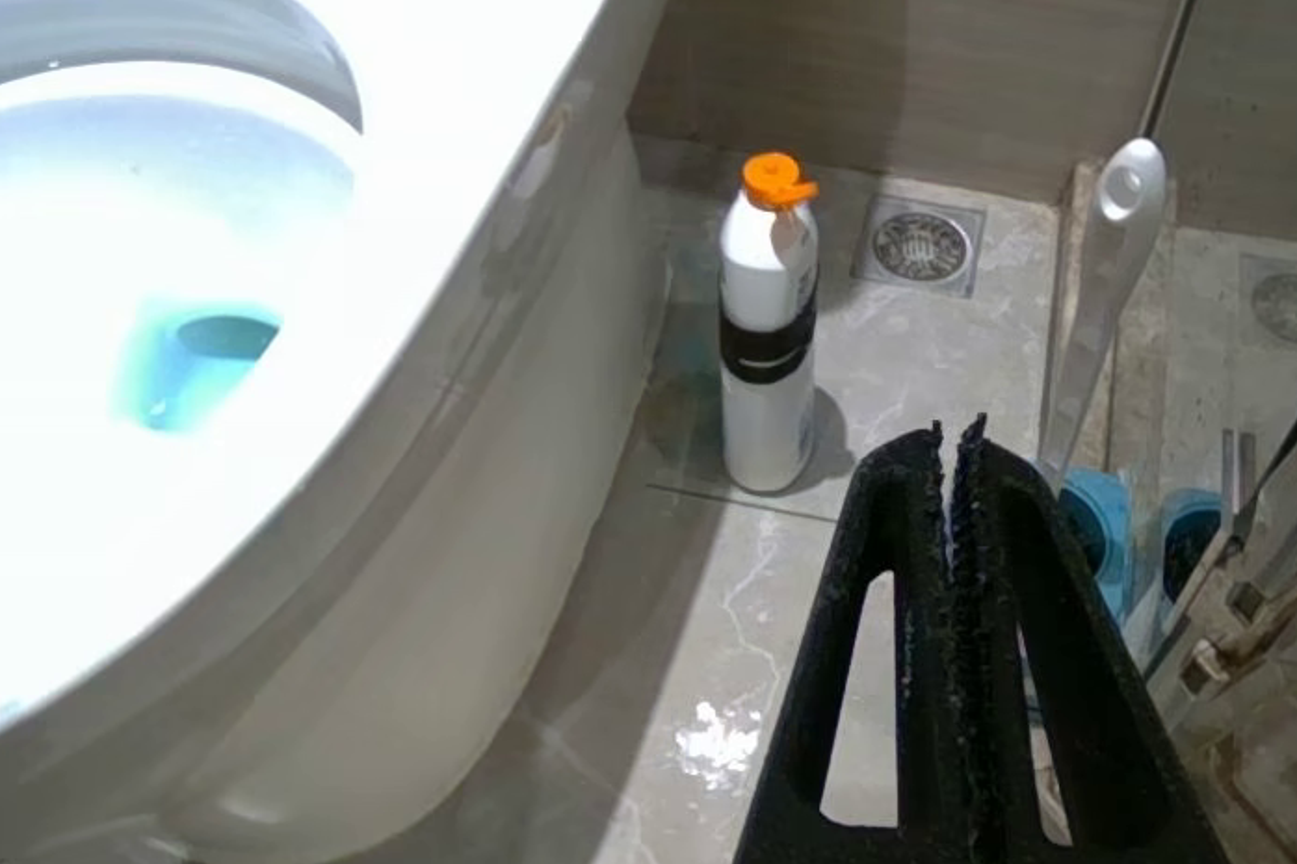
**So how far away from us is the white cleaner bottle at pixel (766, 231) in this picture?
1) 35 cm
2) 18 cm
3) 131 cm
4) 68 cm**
4)

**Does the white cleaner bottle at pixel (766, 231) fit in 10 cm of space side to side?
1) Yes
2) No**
1)

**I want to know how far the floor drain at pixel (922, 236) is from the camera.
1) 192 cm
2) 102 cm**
2)

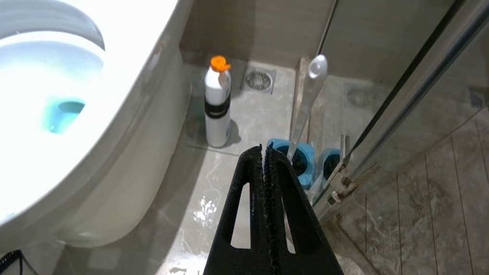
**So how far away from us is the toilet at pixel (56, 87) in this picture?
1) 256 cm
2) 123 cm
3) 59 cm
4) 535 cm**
3)

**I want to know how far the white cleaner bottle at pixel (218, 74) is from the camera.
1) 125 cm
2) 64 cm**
2)

